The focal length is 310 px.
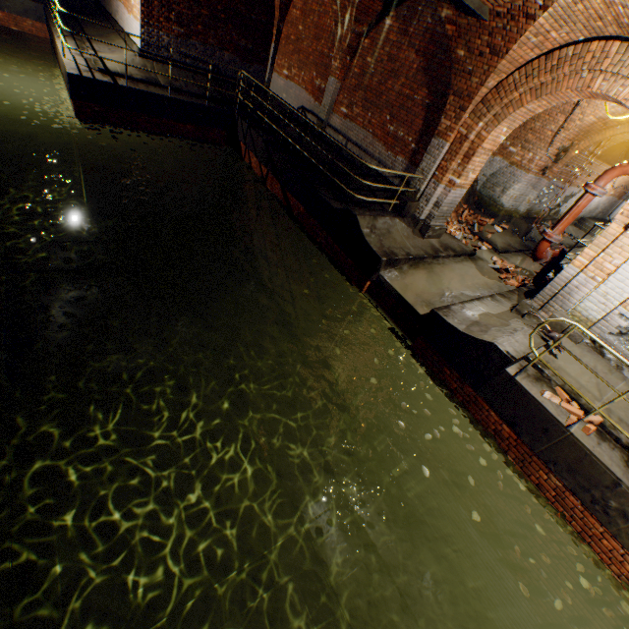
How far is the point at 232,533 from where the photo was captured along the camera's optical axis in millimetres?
6898

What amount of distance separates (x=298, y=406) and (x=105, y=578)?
17.3ft

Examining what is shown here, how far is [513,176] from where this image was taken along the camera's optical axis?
11383 millimetres

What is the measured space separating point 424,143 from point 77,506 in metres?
11.7

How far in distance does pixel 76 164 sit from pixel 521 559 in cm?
1936

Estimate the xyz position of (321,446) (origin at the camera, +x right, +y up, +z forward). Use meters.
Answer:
(0.20, -3.60, 8.56)

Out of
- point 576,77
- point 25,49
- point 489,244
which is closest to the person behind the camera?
point 576,77

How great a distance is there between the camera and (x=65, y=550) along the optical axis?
5.86 meters

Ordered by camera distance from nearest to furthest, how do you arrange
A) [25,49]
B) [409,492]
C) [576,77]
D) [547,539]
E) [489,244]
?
1. [547,539]
2. [576,77]
3. [409,492]
4. [489,244]
5. [25,49]

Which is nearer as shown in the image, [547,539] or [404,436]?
[547,539]

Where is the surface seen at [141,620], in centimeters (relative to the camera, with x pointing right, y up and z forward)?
(-303, -535, 550)

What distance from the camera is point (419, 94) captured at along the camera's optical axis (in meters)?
8.38

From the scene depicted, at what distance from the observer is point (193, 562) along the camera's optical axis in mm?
6309

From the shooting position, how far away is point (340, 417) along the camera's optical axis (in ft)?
29.7

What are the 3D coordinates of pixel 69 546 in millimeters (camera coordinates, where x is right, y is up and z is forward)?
(-4620, -4380, 5926)

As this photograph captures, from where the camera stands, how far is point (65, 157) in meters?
14.0

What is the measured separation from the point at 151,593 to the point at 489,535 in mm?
6522

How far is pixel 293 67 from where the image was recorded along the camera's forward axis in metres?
12.3

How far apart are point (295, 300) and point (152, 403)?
5118 mm

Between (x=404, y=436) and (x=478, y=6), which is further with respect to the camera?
(x=404, y=436)

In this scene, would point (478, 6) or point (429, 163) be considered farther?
point (429, 163)

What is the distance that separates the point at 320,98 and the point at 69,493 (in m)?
13.5

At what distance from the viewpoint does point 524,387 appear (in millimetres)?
5324
